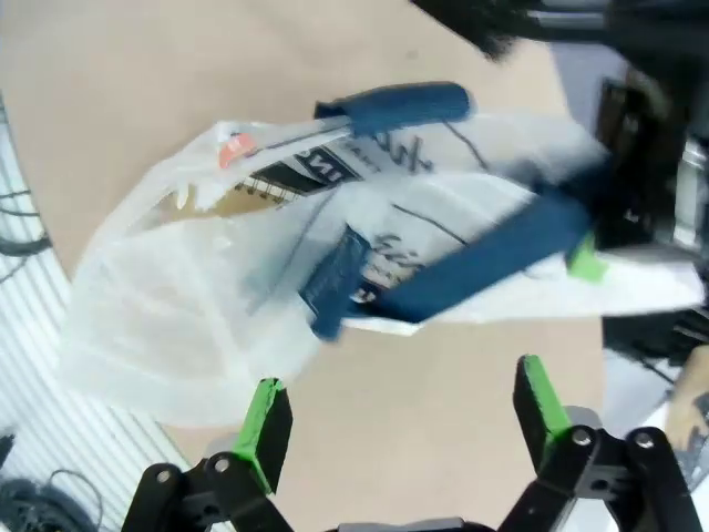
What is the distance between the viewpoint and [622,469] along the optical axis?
77mm

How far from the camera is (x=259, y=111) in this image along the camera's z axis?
358 millimetres

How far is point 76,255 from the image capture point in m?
0.32
